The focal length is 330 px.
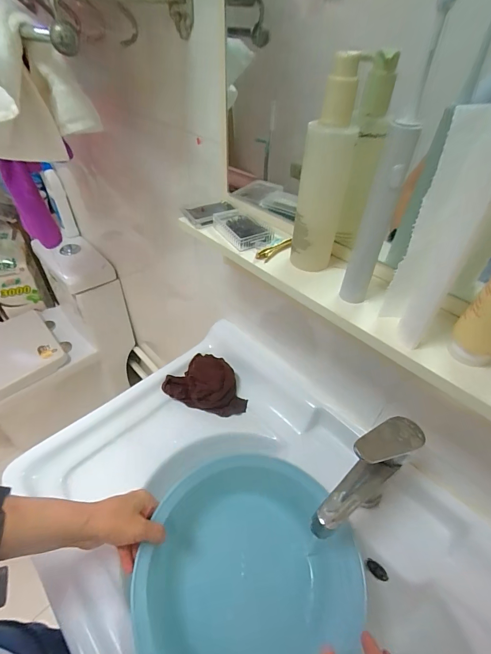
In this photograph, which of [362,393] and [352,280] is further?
[362,393]

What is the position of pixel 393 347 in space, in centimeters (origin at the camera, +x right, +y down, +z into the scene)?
(13.7, 1.9, 30.6)

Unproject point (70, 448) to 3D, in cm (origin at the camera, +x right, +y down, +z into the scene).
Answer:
(-28.7, 19.9, 54.2)

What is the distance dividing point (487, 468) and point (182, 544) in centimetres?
43.4

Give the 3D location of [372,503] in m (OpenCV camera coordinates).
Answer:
(0.190, 0.265, 0.495)

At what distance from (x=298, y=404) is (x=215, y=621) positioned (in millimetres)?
326

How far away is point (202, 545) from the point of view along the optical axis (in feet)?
1.587

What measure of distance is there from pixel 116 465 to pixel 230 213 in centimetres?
44.2

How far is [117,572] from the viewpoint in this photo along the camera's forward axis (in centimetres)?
42.8

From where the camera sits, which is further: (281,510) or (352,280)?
(281,510)

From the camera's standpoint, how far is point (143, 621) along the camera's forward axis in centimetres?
40.0

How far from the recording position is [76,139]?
2.401 feet

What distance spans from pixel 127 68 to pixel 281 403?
2.092 feet

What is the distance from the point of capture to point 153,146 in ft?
2.160

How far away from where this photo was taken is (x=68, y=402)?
130.9 centimetres

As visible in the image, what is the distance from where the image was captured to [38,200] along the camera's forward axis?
0.777 m

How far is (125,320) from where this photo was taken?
1.285 m

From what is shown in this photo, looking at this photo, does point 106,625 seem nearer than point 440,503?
Yes

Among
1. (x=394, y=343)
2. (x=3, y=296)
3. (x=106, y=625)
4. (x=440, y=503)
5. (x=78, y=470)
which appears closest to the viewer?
(x=394, y=343)

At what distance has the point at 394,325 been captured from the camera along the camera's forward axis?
328 mm

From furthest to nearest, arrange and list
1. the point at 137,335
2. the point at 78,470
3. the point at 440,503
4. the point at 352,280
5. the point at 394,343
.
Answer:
the point at 137,335, the point at 78,470, the point at 440,503, the point at 352,280, the point at 394,343

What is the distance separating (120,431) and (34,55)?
1.860 feet

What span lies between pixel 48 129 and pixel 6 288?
54.82 inches
